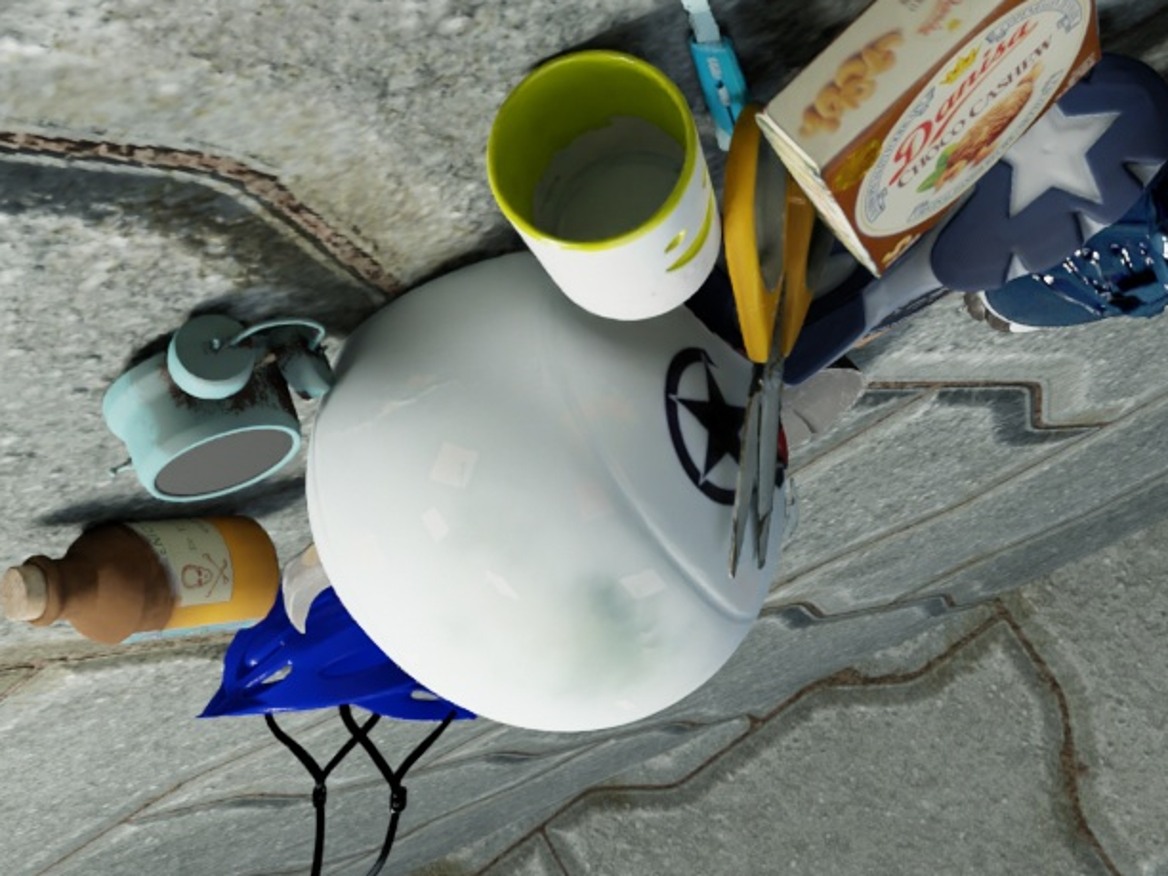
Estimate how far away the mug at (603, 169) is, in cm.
72.2
